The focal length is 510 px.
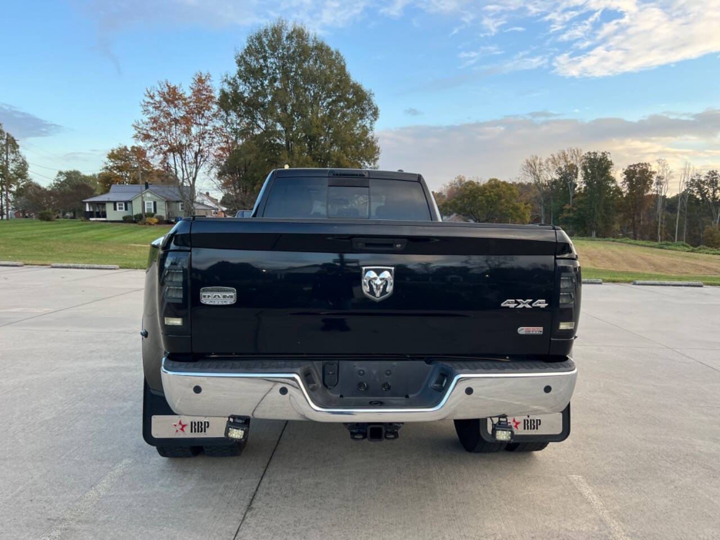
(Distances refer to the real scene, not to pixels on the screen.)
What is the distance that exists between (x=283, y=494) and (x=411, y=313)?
143cm

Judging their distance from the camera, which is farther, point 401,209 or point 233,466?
point 401,209

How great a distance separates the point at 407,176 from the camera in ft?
16.2

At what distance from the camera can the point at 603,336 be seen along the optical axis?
25.7ft

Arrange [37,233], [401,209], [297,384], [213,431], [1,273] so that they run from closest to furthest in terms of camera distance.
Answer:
[297,384]
[213,431]
[401,209]
[1,273]
[37,233]

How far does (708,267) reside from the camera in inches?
1086

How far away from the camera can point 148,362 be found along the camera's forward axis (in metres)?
3.12

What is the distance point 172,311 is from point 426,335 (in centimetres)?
132

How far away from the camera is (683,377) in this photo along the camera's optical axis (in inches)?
228

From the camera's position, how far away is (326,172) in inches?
186

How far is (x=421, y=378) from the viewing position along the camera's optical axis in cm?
277

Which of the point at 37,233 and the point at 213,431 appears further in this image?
the point at 37,233

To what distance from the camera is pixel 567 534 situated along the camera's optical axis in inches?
108

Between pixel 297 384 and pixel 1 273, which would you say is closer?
pixel 297 384

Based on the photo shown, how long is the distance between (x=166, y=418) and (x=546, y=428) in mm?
2315

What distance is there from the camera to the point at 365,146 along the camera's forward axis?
39562mm

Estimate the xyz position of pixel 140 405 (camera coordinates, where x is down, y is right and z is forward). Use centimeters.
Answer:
(120, -194, 450)

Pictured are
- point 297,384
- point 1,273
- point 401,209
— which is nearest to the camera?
point 297,384

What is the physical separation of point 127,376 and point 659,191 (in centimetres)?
7918

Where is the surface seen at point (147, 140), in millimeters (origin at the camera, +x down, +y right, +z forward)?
(-10458, -17173, 40969)

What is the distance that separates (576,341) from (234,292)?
6.32 meters

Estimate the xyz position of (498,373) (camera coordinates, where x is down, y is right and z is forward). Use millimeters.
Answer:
(529, 708, 2604)

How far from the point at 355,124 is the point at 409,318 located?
38368 millimetres
